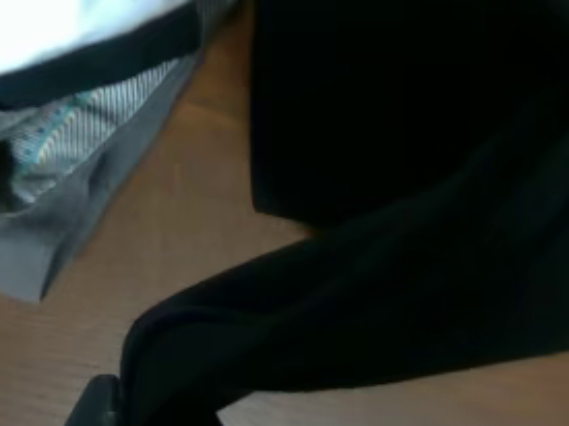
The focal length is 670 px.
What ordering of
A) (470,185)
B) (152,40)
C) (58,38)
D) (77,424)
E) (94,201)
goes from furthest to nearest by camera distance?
(470,185) → (94,201) → (152,40) → (58,38) → (77,424)

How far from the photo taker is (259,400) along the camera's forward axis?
303 mm

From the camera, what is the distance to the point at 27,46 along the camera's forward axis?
197mm

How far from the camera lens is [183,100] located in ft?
1.02

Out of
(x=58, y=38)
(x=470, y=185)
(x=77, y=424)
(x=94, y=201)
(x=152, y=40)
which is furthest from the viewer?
(x=470, y=185)

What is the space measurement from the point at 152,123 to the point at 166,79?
2.2 centimetres

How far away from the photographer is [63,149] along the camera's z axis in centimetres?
24.2

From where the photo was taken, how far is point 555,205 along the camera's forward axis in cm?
29.7

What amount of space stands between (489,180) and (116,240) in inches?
6.33

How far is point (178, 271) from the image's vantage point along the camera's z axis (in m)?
0.30

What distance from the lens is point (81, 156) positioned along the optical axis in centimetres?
24.1

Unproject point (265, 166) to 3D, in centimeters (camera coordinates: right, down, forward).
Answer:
(-1.0, -2.1, 30.6)

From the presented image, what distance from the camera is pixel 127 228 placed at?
0.30 m

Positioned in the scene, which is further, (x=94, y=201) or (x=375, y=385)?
(x=375, y=385)

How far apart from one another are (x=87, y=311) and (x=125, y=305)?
0.059 ft

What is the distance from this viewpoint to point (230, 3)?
28.8cm

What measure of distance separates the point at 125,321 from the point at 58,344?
33 millimetres

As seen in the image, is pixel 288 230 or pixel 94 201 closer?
pixel 94 201

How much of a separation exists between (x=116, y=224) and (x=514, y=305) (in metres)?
0.17

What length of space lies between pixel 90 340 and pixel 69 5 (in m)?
0.17

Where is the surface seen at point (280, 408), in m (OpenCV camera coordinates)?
(-0.004, 0.084, 0.302)

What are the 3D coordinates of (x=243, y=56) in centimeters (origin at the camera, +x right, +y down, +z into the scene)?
(-2.0, -7.3, 31.4)
